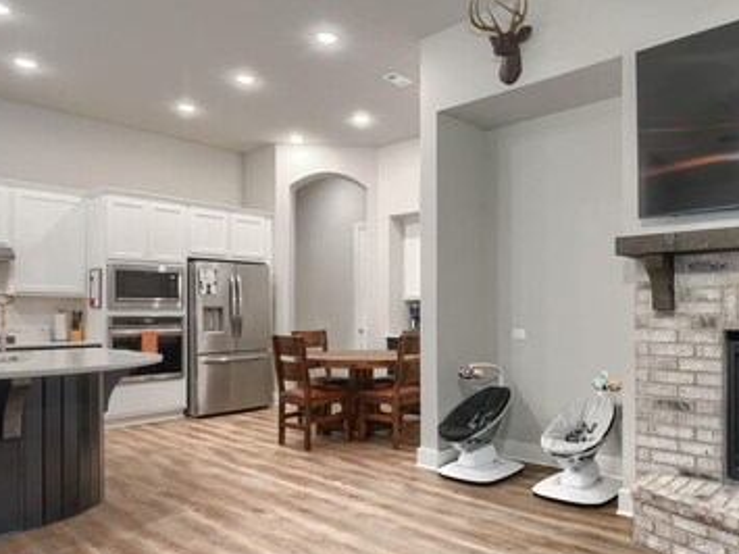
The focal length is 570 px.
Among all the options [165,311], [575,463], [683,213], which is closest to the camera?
[683,213]

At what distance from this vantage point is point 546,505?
3.29 meters

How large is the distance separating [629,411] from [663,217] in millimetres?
1119

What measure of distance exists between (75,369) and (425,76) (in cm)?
307

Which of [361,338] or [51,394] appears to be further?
[361,338]

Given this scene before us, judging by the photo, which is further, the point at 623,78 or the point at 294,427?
the point at 294,427

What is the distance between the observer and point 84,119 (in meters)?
6.99

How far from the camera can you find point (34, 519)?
349cm

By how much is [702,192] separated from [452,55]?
7.33ft

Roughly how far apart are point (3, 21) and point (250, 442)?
3715 mm

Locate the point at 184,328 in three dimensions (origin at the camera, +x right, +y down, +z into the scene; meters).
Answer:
(-1.95, 0.58, 6.73)

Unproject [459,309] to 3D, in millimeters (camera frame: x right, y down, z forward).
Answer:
(705, 252, 4308)

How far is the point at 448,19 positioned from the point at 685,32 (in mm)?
1789

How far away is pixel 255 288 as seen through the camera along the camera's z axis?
706 centimetres

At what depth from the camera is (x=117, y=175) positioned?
283 inches

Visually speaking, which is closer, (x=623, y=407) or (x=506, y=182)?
(x=623, y=407)

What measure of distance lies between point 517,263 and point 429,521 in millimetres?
2127

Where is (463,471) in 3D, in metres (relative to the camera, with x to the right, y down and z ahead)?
(0.67, 1.38, 3.91)

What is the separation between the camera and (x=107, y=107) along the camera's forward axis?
6613mm

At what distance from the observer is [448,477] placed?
3919 mm

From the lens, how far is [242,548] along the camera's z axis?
2.97 m

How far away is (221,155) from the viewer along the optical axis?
805 centimetres

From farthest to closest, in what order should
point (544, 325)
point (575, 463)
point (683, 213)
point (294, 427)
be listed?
point (294, 427) → point (544, 325) → point (575, 463) → point (683, 213)
